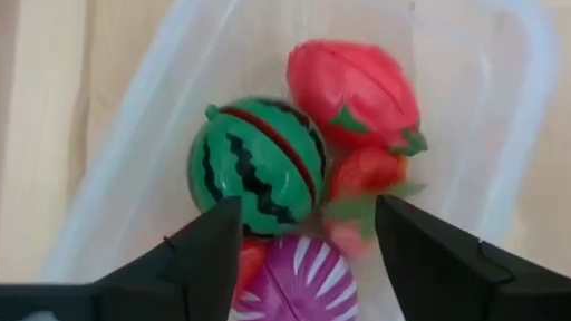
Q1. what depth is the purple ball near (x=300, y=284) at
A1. 0.148 meters

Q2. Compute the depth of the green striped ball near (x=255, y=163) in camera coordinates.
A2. 0.136 meters

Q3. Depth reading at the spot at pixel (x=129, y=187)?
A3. 0.197 meters

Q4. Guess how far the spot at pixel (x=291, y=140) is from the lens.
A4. 0.141 meters

